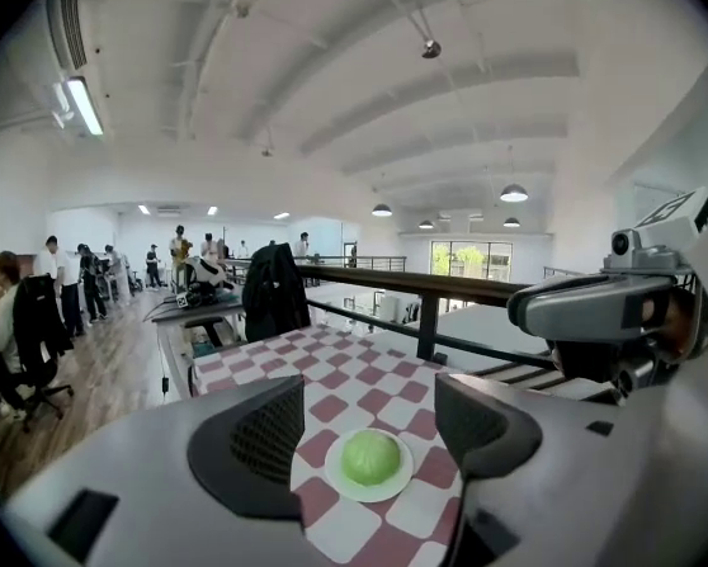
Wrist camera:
### Find the depth of the surface at x=536, y=228.
Options: 192.1cm | 421.3cm | 87.6cm | 39.9cm
421.3cm

### What is the distance between the surface at x=411, y=359 and the surface at x=325, y=405, measured point to point?
Options: 53.5cm | 21.0cm | 13.2cm | 33.6cm
33.6cm

### What's the distance from my viewpoint to the surface at x=411, y=359?
Options: 61.9cm | 90.2cm
61.9cm

### How much distance separates the camera from the surface at x=295, y=201?
Options: 1115.8cm | 443.5cm | 703.4cm | 1769.8cm
443.5cm

### Which of the surface at x=363, y=416 and the surface at x=312, y=182 is at the greater distance from the camera?
Options: the surface at x=312, y=182 | the surface at x=363, y=416
the surface at x=312, y=182

### The surface at x=325, y=405 and the surface at x=192, y=303: which is further from the camera?
Options: the surface at x=325, y=405 | the surface at x=192, y=303
the surface at x=192, y=303

### How far is it from the surface at x=536, y=228 over to the surface at x=192, y=303?
Options: 1471.8cm | 743.0cm
743.0cm

